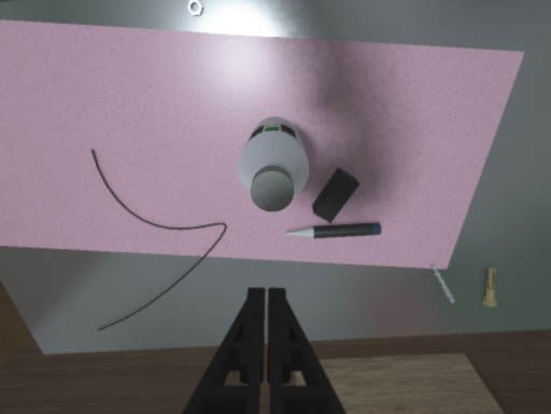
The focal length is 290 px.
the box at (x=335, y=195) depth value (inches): 13.6
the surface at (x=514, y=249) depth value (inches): 16.0
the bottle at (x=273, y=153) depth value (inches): 8.5
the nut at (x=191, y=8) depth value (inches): 11.4
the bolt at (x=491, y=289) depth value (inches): 16.6
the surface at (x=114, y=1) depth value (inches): 11.5
